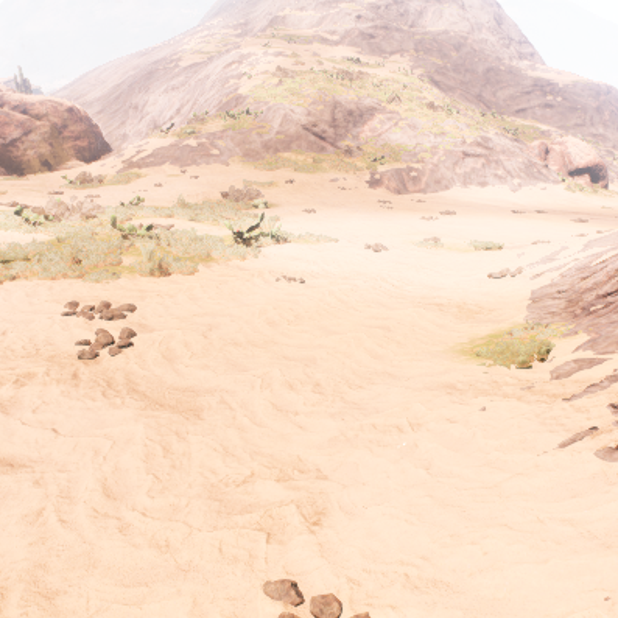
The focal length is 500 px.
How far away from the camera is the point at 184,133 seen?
81.1ft

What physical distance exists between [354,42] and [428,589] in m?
54.7

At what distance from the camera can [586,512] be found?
2.12m

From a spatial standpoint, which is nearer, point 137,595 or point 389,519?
point 137,595

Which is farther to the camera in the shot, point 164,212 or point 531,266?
point 164,212

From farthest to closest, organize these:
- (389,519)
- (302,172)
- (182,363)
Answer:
(302,172) → (182,363) → (389,519)

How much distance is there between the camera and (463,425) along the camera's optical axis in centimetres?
314

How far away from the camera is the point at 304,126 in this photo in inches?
1031

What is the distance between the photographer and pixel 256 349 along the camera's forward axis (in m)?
4.97

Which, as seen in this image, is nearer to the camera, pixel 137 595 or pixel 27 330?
pixel 137 595

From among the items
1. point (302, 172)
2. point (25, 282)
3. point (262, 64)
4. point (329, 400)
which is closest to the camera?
point (329, 400)

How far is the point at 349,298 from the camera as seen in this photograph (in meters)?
6.95

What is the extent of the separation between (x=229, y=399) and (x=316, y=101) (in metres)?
26.8

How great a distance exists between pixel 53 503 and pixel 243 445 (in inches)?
45.3

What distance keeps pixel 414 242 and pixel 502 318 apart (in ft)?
20.9

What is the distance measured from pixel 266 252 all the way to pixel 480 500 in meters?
7.77

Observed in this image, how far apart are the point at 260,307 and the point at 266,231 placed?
243 inches

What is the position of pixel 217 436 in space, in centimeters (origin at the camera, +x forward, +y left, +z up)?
(339, 63, -89)

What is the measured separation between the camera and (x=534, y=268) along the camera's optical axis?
7465 mm

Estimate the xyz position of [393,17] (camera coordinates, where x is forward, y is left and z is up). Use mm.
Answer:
(56944, -9195, 31285)

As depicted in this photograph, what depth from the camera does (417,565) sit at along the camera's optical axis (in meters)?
2.05

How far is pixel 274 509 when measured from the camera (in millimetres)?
2566

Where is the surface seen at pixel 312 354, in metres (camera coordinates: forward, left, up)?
(4.94, -0.04, -0.47)
